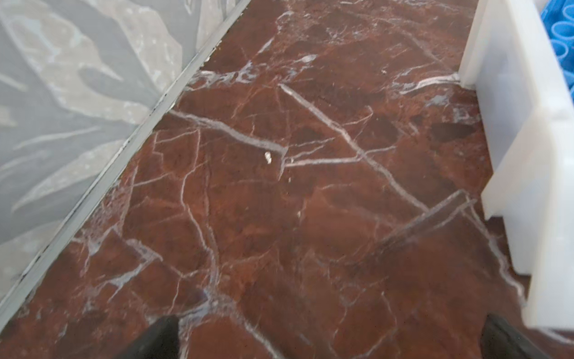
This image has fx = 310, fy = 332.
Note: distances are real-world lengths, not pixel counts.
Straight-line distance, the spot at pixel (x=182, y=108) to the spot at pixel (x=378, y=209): 170 mm.
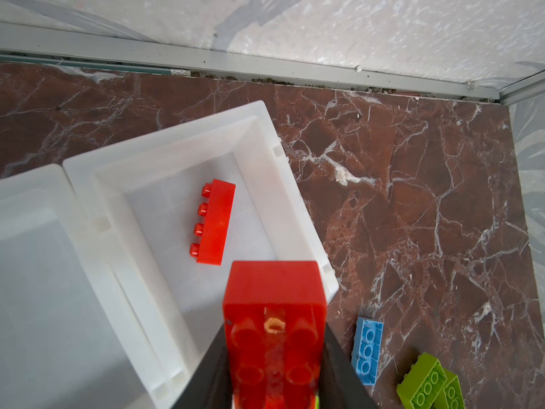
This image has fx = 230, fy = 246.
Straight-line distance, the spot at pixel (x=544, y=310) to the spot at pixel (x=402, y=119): 517 mm.
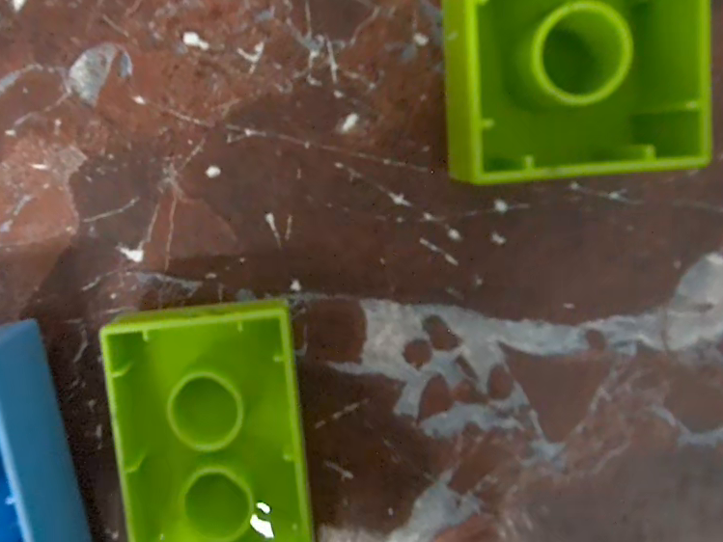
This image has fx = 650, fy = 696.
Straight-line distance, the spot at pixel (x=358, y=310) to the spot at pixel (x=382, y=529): 40 mm.
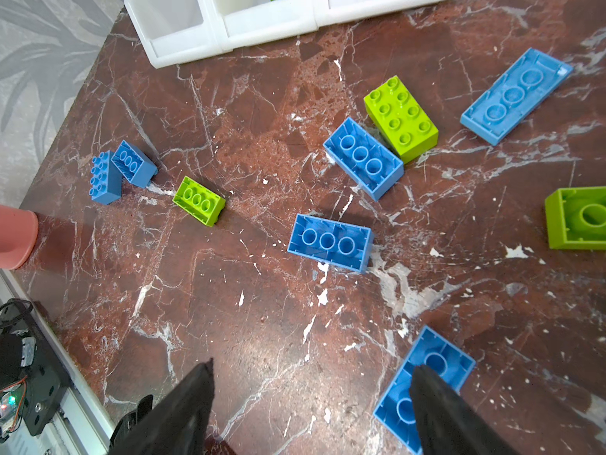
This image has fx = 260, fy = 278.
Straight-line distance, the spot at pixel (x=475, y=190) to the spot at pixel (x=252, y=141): 222 mm.
